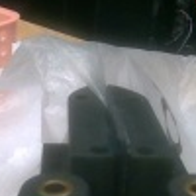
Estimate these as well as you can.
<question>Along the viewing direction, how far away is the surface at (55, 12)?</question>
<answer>roughly 5.2 feet</answer>
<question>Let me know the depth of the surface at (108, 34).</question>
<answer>roughly 5.4 feet</answer>
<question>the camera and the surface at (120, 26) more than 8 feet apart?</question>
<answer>no</answer>
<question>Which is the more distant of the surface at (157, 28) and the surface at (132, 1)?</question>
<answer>the surface at (157, 28)</answer>
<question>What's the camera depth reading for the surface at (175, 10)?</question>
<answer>roughly 6.4 feet</answer>
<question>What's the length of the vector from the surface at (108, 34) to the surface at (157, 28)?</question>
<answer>roughly 1.2 feet</answer>
